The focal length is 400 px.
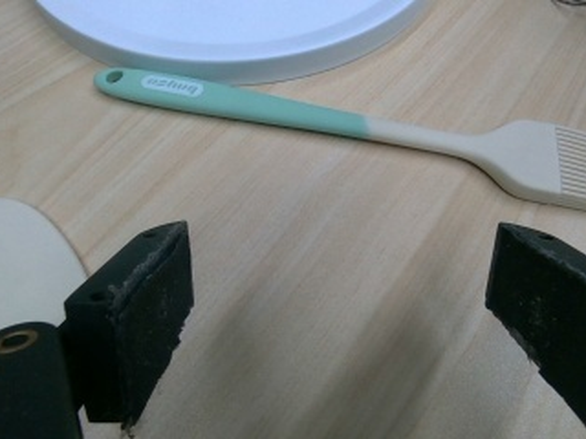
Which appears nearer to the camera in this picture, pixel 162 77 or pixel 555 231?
pixel 555 231

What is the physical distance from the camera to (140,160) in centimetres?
14.7

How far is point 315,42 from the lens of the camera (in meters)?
0.158

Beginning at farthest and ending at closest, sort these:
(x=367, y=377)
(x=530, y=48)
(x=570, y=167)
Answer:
1. (x=530, y=48)
2. (x=570, y=167)
3. (x=367, y=377)

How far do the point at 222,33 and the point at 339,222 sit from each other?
93 millimetres

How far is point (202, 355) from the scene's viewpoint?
0.383ft

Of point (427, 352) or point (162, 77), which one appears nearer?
point (427, 352)

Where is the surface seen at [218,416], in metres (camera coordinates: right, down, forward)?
(-0.020, 0.054, 0.109)

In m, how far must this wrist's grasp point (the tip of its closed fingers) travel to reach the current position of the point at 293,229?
0.025

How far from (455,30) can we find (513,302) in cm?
14.2

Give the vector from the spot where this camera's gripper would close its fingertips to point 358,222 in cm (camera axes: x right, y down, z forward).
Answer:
(0.9, -0.7, 2.2)

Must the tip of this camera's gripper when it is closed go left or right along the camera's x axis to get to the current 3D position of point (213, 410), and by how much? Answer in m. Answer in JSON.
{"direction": "left", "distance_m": 0.035}

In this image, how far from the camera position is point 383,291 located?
0.407ft

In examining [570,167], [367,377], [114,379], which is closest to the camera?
[114,379]

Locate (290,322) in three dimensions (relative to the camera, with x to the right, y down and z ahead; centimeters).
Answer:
(-0.1, 3.1, 12.0)

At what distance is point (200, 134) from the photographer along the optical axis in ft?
0.498

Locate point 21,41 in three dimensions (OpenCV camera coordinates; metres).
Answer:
(-0.118, -0.077, 0.175)

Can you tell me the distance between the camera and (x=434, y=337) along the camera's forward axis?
11.8 centimetres

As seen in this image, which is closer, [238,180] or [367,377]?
[367,377]

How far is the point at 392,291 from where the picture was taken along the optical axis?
0.124m

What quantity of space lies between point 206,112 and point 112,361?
108 millimetres

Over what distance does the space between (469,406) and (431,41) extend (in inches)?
5.82

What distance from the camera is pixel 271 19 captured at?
0.166m

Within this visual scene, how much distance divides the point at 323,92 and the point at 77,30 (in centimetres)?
10.2

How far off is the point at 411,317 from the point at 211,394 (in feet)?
0.205

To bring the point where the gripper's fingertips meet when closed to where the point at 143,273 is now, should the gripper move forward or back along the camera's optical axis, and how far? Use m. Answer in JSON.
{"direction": "back", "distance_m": 0.040}

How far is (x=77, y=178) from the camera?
14.4 cm
